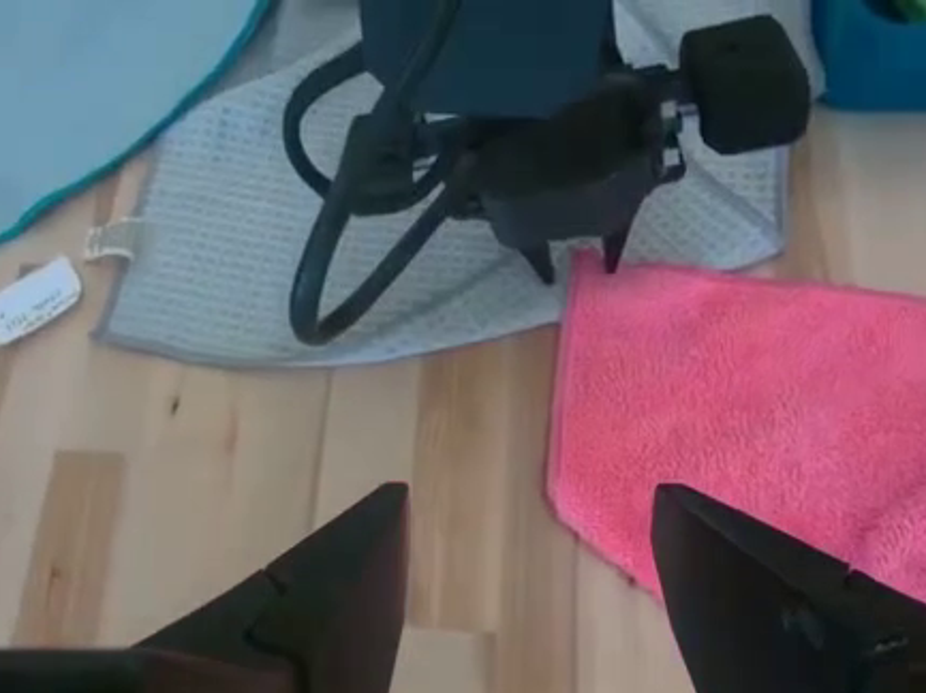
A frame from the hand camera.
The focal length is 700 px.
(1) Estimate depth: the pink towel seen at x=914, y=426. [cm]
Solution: ~31.9 cm
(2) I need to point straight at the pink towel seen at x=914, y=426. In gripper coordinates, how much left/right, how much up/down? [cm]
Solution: right 19.5 cm and down 7.2 cm
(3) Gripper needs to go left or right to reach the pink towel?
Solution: right
